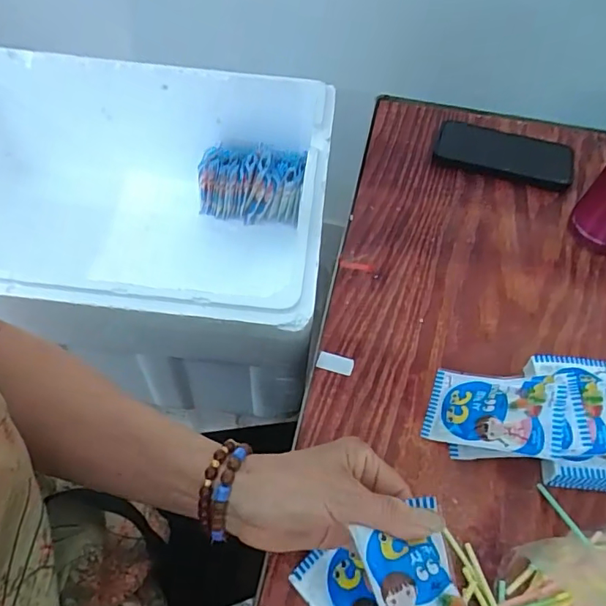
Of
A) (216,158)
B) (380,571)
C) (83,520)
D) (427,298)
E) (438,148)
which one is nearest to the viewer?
(380,571)

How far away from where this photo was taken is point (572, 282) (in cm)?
52.4

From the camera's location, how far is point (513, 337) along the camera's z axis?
19.10 inches

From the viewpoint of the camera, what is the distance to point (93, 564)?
37.1cm

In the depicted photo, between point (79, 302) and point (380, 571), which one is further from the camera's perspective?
point (79, 302)

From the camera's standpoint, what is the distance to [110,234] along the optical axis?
0.859m

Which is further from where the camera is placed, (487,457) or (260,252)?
(260,252)

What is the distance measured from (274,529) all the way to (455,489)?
6.54 inches

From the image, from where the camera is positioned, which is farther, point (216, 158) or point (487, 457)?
point (216, 158)

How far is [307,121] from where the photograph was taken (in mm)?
742

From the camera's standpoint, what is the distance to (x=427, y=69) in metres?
0.838

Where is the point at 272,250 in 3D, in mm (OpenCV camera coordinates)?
(-50, -86, 824)

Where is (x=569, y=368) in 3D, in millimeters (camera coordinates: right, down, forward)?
(228, 56, 429)

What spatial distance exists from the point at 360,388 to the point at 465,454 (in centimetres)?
10.2

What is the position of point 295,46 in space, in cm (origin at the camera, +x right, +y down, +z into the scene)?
(-1.3, -43.7, 85.4)

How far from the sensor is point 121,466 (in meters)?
0.314

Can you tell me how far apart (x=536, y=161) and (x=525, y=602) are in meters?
0.487

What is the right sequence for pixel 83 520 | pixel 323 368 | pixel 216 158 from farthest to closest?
pixel 216 158 > pixel 323 368 > pixel 83 520

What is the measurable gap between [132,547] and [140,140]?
61.0 cm

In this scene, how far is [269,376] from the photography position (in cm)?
54.8

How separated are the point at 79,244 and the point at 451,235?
62.2 cm

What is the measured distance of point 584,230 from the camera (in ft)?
1.806

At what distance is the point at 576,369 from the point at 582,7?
1.654 ft
